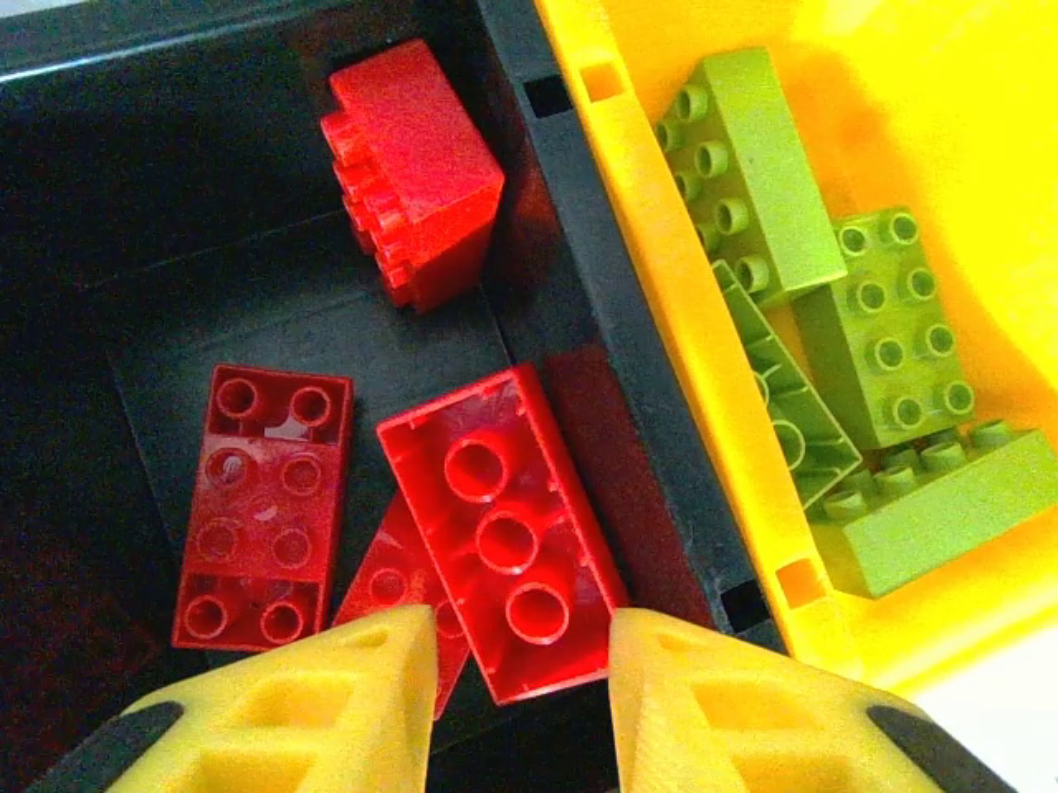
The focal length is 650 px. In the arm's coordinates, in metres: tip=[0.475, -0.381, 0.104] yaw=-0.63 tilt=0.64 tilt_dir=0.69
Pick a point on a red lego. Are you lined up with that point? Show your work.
Red lego: pixel (420, 177)
Going straight down, the gripper lands at: (486, 599)
Offset right in the picture ~ -0.017 m
Offset up in the picture ~ 0.077 m
Picture right, in the arm's axes = (cos(yaw), sin(yaw)) = (cos(-0.63), sin(-0.63)) = (0.808, -0.589)
Picture up, in the arm's axes = (-sin(yaw), cos(yaw)) = (0.589, 0.808)
Move = offset right * picture right + offset up * picture up = -0.017 * (0.808, -0.589) + 0.077 * (0.589, 0.808) = (0.032, 0.072) m
Goal = tip + move = (0.475, -0.381) + (0.032, 0.072) = (0.507, -0.309) m
Distance to move = sqrt(0.032**2 + 0.072**2) = 0.079 m
Lined up (within 0.02 m)? 0.079 >= 0.02, so no
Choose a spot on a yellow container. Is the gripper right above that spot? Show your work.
Yellow container: pixel (923, 111)
Going straight down, the gripper lands at: (486, 599)
Offset right in the picture ~ 0.114 m
Offset up in the picture ~ 0.123 m
Picture right, in the arm's axes = (cos(yaw), sin(yaw)) = (cos(-0.63), sin(-0.63)) = (0.808, -0.589)
Picture up, in the arm's axes = (-sin(yaw), cos(yaw)) = (0.589, 0.808)
Move = offset right * picture right + offset up * picture up = 0.114 * (0.808, -0.589) + 0.123 * (0.589, 0.808) = (0.165, 0.032) m
Goal = tip + move = (0.475, -0.381) + (0.165, 0.032) = (0.640, -0.349) m
Distance to move = sqrt(0.165**2 + 0.032**2) = 0.168 m
Lined up (within 0.02 m)? 0.168 >= 0.02, so no
